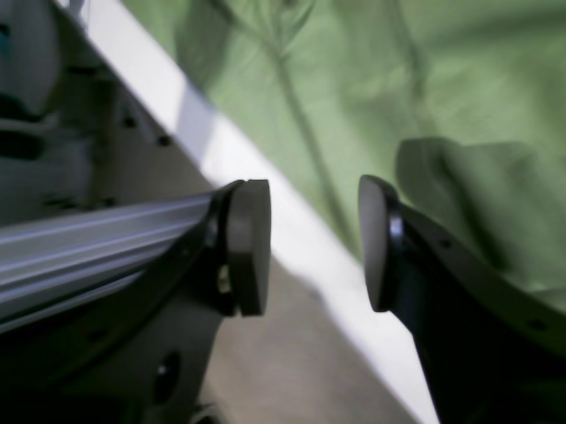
Prompt: Is the point at (528,107) nearer to the point the photo was taken from than the point at (185,92)? (Y/N)
Response: Y.

Prompt: Depth order question: does the point at (309,167) come after the point at (540,175) going away from the camera? (Y/N)
Response: Y.

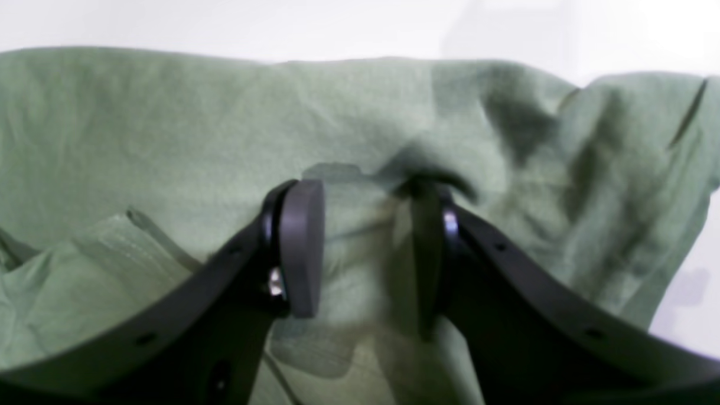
Prompt: Is the point at (251,242) nearer to the point the photo was taken from than the point at (82,11)? (Y/N)
Response: Y.

Prompt: Depth order question: does the point at (222,339) come after the point at (430,20) going away from the camera? (Y/N)
Response: N.

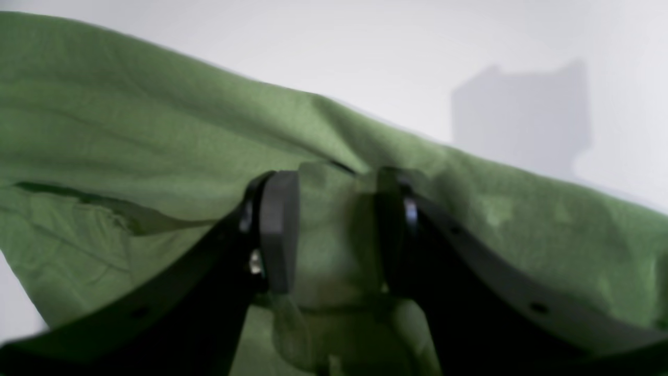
Prompt: Is the point at (539,58) nearer to the point the photo was taken from than the point at (178,201)? (Y/N)
Response: Y.

Prompt: Depth order question: does the point at (213,148) come after the point at (176,16) going away from the camera? (Y/N)
Response: N.

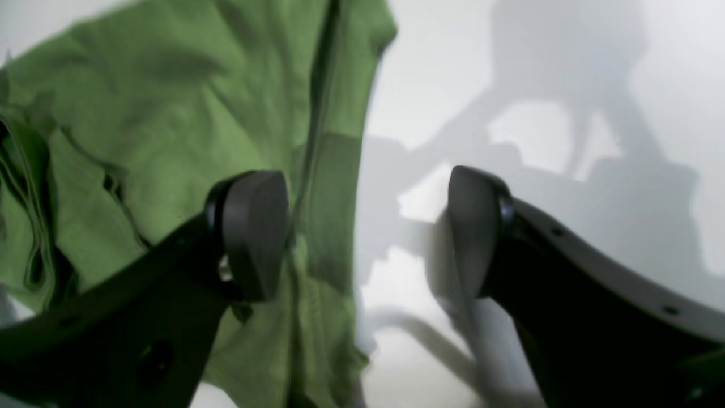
Prompt: Is the point at (158,259) nearer to the point the photo was taken from than the point at (383,196)? (Y/N)
Response: Y.

Prompt: Depth order question: does the point at (583,149) come after the point at (229,230) going away from the camera? (Y/N)
Response: Y.

